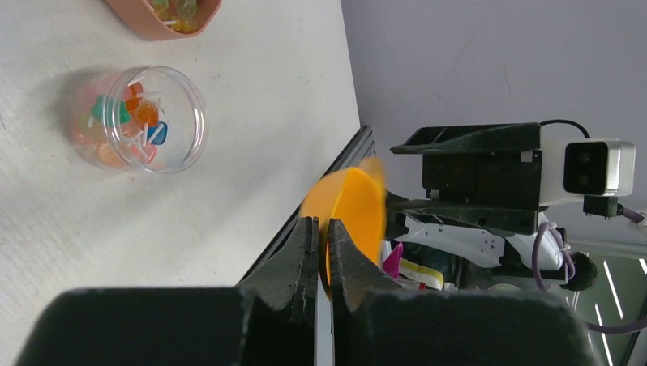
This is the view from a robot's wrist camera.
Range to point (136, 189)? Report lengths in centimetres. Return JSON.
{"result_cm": 31.2}
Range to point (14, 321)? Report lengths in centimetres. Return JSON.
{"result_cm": 23.5}
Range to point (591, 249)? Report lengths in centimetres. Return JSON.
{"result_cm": 80.2}
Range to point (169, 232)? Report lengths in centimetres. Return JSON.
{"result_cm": 34.7}
